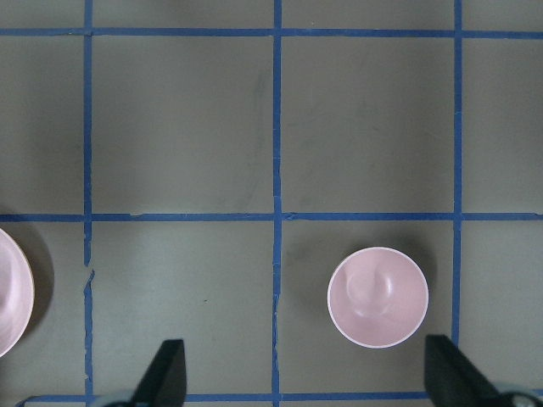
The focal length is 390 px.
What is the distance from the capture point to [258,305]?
0.514m

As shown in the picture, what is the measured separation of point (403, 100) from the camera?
1.671 ft

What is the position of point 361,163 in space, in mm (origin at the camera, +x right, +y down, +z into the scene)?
(116, -54, 511)

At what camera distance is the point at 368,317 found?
509 mm

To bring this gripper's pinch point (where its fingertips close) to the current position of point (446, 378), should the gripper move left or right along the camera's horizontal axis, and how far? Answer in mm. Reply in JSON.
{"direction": "right", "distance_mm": 44}

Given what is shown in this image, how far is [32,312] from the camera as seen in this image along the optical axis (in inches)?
19.93

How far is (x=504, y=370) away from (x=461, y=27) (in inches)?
18.02

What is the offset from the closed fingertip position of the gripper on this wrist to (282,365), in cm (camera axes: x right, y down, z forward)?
(0.0, 15.3, 35.7)

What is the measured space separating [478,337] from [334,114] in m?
0.351

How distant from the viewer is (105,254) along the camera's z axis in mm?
507

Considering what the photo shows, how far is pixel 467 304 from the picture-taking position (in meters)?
0.521

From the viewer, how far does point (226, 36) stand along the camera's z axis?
50.1 cm

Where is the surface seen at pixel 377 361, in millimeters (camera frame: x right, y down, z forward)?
(139, 208, 522)

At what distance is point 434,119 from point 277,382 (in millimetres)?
402

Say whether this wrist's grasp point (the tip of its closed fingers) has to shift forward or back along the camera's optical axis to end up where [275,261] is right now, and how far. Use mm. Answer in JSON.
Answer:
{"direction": "forward", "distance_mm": 352}

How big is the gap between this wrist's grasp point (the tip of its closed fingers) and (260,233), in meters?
0.352

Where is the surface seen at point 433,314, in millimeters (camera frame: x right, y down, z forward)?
(214, 145, 521)

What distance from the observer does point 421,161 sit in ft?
1.683

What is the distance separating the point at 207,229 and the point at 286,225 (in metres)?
0.102

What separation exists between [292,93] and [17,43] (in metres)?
0.354

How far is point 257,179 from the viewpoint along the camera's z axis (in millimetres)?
508

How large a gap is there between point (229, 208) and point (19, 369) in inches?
13.59
